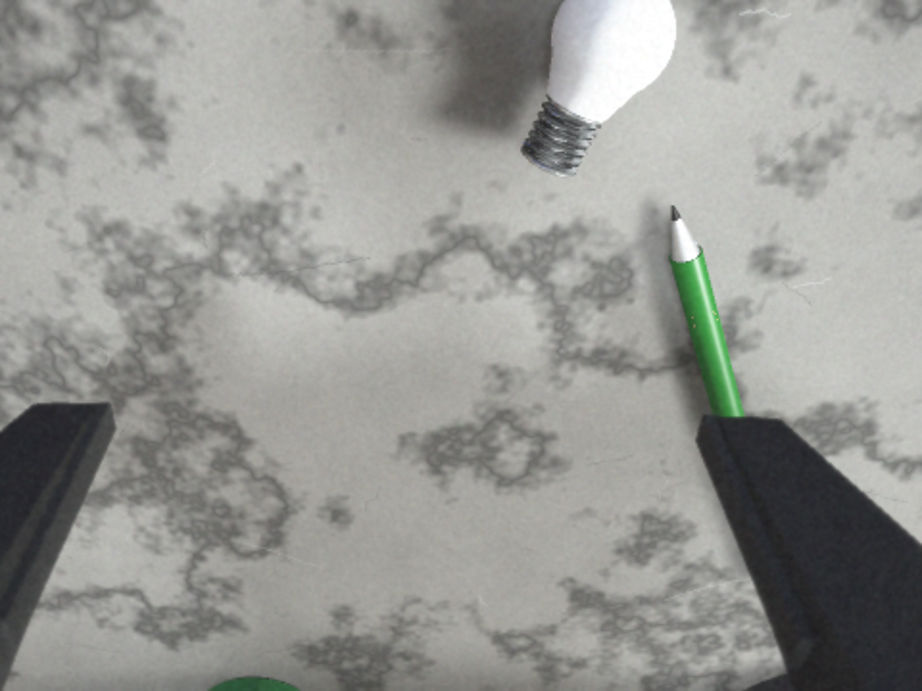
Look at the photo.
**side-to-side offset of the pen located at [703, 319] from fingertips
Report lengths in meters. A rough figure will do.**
0.07 to the right

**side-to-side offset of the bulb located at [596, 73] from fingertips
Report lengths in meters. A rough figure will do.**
0.03 to the right

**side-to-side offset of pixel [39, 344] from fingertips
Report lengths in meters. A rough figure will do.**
0.09 to the left

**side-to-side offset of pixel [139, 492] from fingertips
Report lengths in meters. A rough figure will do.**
0.07 to the left

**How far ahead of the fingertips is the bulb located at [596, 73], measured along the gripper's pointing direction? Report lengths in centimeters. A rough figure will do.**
6

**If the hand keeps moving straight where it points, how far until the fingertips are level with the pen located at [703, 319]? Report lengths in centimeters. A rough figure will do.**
8

